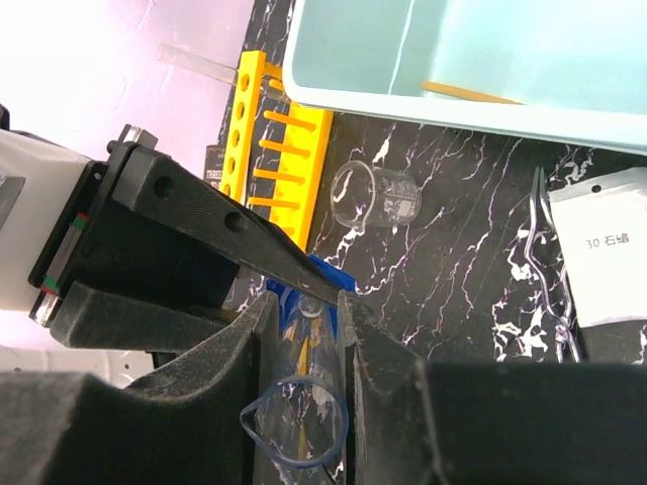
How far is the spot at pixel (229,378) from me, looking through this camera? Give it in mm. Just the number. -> 73
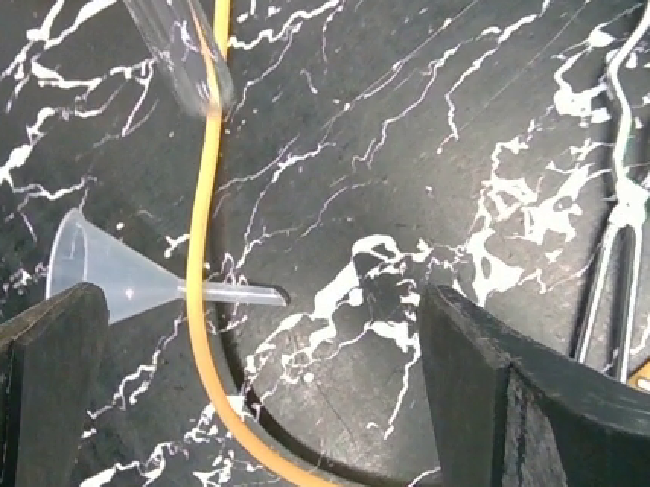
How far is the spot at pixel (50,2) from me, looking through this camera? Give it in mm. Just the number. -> 340
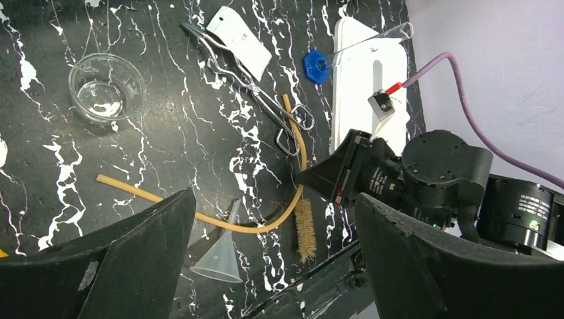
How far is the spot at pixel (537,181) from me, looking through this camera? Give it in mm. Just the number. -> 577
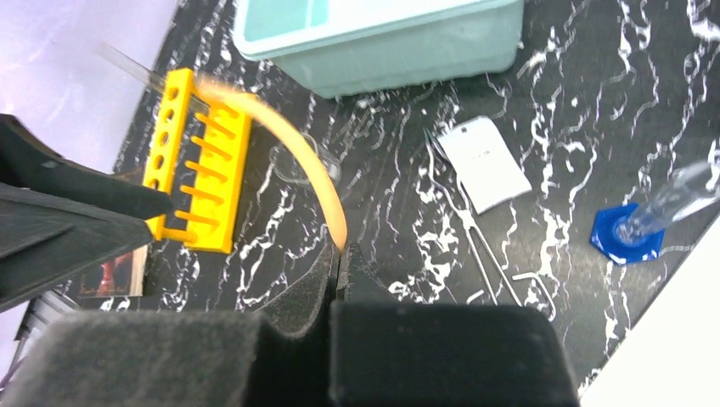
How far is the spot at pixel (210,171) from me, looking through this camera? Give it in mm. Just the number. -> 506
